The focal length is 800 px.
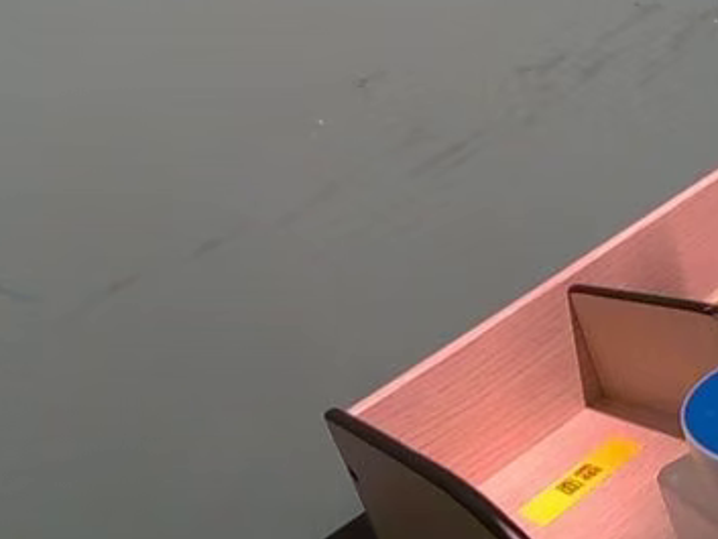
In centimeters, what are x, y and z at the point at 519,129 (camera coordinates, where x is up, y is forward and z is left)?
(8.1, 46.1, -9.1)

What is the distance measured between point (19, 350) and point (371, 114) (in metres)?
0.213

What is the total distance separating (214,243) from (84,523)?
159 mm

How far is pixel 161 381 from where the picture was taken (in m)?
0.408

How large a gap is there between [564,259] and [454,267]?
7.6cm

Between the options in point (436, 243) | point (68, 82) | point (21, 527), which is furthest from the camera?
point (436, 243)

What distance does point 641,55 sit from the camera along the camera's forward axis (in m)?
0.485

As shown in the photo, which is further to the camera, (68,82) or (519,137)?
(519,137)

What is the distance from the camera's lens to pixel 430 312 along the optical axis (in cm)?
46.4

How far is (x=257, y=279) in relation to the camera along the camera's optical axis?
0.417m

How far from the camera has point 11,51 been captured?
1.128 ft

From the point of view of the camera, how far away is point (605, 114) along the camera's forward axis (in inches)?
19.03

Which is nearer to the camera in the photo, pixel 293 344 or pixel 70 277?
pixel 70 277

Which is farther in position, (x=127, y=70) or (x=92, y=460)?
(x=92, y=460)

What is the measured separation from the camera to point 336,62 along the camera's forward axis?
40.8 cm

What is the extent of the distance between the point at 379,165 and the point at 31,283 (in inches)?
7.36

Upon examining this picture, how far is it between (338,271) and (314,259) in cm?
1.6

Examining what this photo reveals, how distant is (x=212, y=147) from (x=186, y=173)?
0.061 ft

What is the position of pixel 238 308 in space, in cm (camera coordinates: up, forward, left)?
(-2.0, 41.6, 6.3)

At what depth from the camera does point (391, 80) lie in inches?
16.65

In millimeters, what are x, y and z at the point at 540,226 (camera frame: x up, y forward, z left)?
(26, 482, -107)

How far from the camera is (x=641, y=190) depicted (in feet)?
1.664

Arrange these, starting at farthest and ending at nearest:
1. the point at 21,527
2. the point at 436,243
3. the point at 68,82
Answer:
the point at 436,243, the point at 21,527, the point at 68,82
